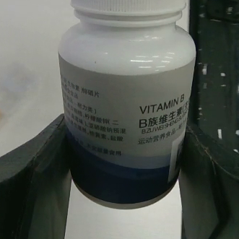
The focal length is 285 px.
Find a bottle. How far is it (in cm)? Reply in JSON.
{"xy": [125, 86], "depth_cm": 8.6}
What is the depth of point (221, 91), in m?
0.404
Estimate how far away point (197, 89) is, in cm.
40.2
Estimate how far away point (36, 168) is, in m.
0.085
